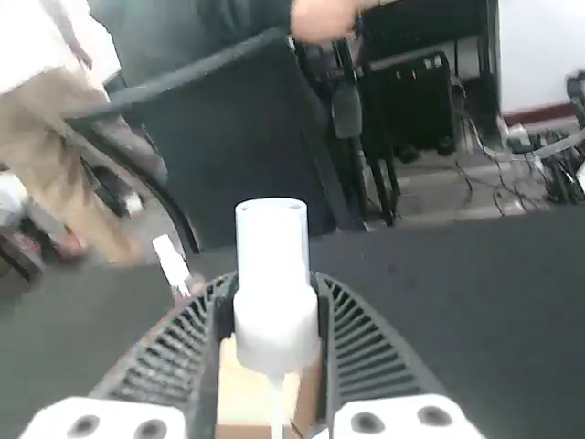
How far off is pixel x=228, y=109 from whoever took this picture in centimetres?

61.3

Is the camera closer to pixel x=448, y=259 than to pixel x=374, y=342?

No

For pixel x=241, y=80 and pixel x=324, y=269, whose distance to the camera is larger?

pixel x=241, y=80

